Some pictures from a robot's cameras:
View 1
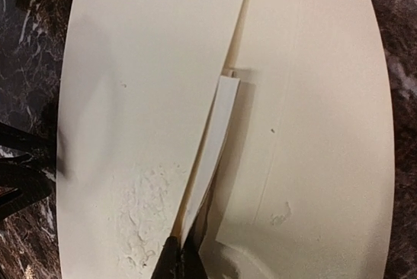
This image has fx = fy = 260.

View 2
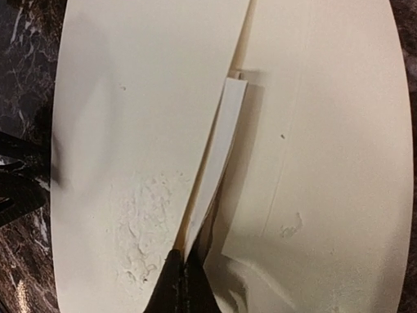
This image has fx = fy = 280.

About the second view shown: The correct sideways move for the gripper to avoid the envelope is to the left.
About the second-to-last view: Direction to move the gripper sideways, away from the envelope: left.
